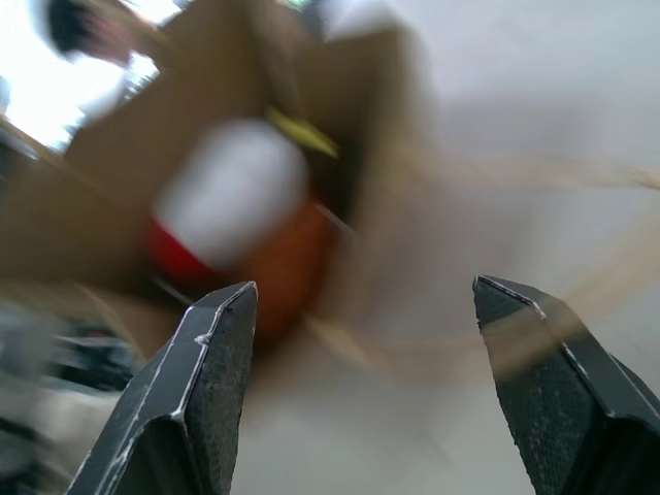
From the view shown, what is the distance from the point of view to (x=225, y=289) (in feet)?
0.296

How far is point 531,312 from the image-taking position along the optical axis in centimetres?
7.6

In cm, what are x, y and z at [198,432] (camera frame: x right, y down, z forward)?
(-1.9, 2.8, 6.1)

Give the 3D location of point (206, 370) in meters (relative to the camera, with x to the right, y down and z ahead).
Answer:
(-0.019, 0.020, 0.065)

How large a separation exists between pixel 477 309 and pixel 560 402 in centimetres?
3.3

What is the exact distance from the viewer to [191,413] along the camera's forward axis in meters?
0.059

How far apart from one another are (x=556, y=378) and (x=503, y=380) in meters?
0.019

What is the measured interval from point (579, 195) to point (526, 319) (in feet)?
0.436

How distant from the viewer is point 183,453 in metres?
0.060

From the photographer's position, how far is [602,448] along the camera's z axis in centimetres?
5.9

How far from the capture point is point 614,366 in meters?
0.063

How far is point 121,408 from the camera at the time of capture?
2.41 inches

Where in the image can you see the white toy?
(232, 186)

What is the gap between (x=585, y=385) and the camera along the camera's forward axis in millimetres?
62
